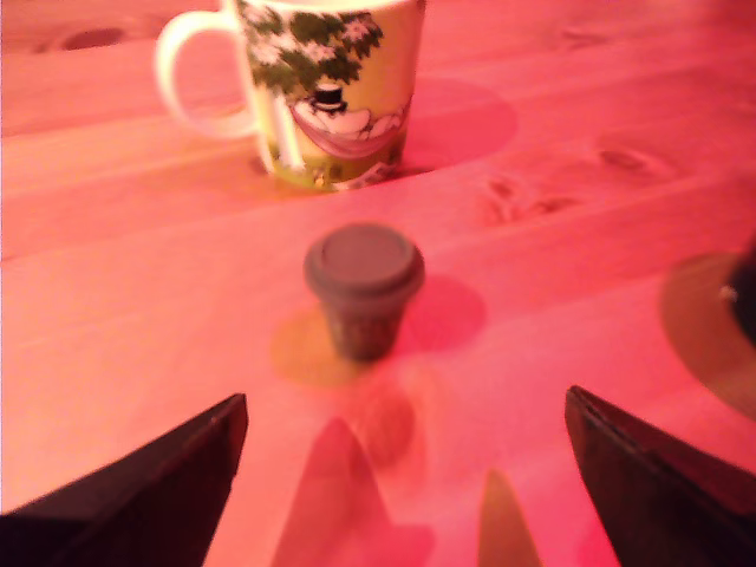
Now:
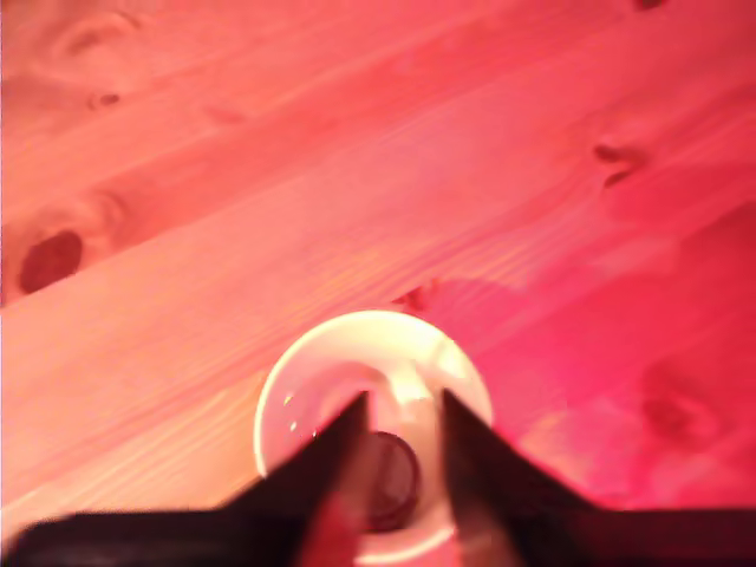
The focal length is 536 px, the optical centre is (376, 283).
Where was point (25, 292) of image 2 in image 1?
[66, 49]
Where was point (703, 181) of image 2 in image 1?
[659, 52]
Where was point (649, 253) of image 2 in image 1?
[609, 79]
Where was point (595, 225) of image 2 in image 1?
[561, 62]
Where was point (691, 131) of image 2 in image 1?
[648, 31]
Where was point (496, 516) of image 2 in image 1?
on the gripper
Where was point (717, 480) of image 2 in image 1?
[679, 203]
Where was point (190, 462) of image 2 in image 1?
[160, 139]
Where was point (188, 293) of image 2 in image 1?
[197, 61]
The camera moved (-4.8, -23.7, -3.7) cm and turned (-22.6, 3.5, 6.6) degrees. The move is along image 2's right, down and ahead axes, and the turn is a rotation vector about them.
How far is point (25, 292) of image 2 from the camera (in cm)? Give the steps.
Match in image 1: (66, 49)
Lens distortion: small
Without the rotation = (66, 49) rotated by (22.6, -3.5, -6.6) degrees = (-136, -236)
Shift in y = -236 - 292 = -528 px
Pixels from centre = -236 - 283 = -519 px
Depth = (focal length * move down - pixels from centre * move ahead) / shift = (536 * (-23.7) - (-519) * (-3.7)) / (-528) = (-12703.2 - 1920.3) / (-528) = -14623.5 / (-528) = 27.7 cm
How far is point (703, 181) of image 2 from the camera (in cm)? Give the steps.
Match in image 1: (659, 52)
Lens distortion: small
Without the rotation = (659, 52) rotated by (22.6, -3.5, -6.6) degrees = (652, -299)
Shift in y = -299 - 181 = -480 px
Pixels from centre = -299 - 283 = -582 px
Depth = (focal length * move down - pixels from centre * move ahead) / shift = (536 * (-23.7) - (-582) * (-3.7)) / (-480) = (-12703.2 - 2153.4) / (-480) = -14856.6 / (-480) = 31.0 cm
